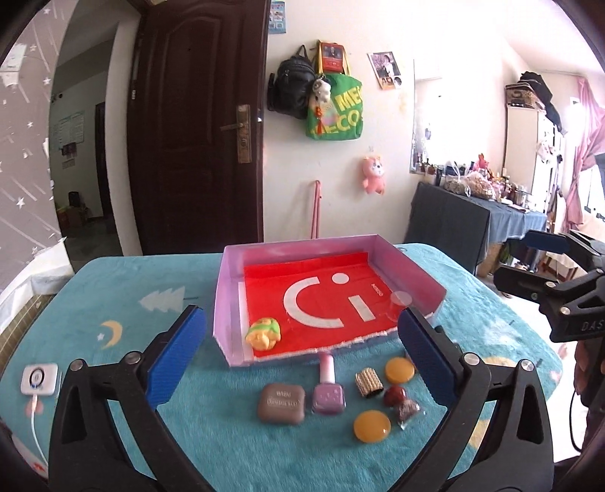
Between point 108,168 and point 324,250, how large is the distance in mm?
1492

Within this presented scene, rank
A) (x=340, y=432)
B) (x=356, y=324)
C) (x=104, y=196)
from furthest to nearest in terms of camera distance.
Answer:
1. (x=104, y=196)
2. (x=356, y=324)
3. (x=340, y=432)

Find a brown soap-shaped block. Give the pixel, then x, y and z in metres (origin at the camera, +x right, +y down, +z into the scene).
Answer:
(280,402), at (-0.022, 0.171, 0.206)

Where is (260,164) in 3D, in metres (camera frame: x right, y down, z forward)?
(-0.183, -0.348, 0.990)

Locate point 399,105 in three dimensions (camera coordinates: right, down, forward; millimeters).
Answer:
(646, -898, 1250)

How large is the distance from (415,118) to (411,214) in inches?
27.45

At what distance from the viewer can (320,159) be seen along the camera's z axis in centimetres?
130.9

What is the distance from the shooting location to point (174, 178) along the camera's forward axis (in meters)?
1.031

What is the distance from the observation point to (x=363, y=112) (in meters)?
1.232

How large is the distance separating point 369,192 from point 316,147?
41.7 cm

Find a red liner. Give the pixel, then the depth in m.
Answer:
(328,299), 0.395 m

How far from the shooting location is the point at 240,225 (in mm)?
1103

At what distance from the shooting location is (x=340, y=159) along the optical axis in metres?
1.328

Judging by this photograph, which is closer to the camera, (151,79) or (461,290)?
(461,290)

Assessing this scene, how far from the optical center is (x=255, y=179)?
3.251 ft

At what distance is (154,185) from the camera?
1060 millimetres

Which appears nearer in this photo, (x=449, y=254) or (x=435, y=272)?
(x=435, y=272)

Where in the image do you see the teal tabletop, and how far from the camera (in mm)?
(113,302), 338 mm

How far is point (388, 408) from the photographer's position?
19.9 centimetres

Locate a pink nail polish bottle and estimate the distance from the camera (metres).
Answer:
(328, 390), 0.209 metres

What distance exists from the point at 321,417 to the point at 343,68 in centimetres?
141.7
